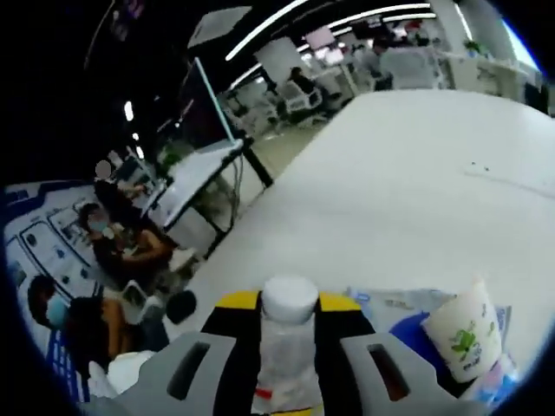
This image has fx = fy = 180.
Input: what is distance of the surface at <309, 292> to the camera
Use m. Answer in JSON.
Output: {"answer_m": 0.096}
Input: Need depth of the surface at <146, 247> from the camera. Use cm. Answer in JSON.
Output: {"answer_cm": 116.7}
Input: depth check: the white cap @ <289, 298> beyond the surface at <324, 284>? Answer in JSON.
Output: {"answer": false}
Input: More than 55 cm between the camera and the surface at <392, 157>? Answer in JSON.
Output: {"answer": false}
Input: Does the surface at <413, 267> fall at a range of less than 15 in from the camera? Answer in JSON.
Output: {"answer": true}
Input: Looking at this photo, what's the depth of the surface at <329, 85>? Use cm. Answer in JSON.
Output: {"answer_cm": 267.7}
